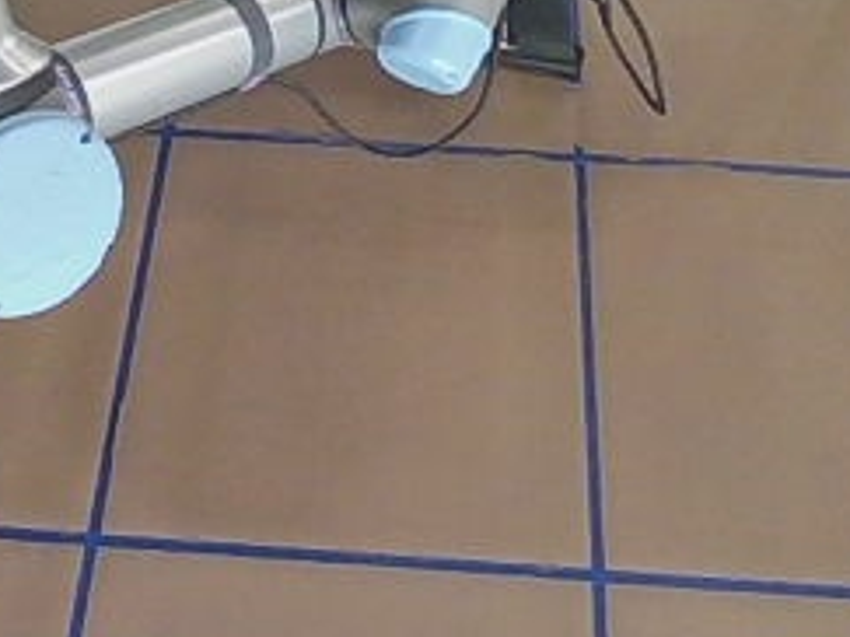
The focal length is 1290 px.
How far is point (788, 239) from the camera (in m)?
1.187
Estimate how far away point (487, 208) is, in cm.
120.2
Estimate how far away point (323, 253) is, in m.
1.173
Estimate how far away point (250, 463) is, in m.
1.061
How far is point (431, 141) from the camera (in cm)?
122.7
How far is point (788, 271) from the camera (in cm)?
116.8
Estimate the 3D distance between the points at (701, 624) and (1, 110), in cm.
66.5
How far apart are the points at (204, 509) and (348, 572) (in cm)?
12.5
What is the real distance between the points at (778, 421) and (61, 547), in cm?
59.8
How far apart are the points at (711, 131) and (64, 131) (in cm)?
76.7
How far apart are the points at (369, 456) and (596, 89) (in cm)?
45.1
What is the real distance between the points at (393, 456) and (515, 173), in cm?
31.3
